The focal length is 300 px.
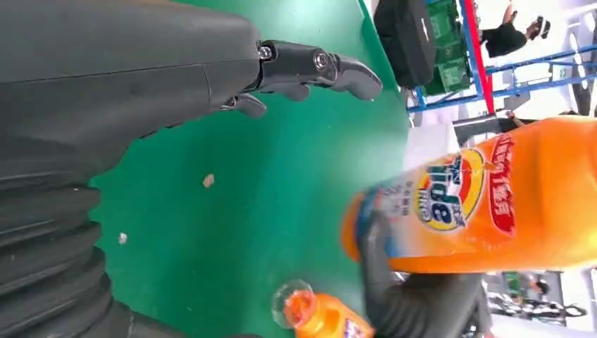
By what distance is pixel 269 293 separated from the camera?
15.07 inches

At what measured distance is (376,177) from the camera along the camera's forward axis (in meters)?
0.709

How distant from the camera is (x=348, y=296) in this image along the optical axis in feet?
1.760
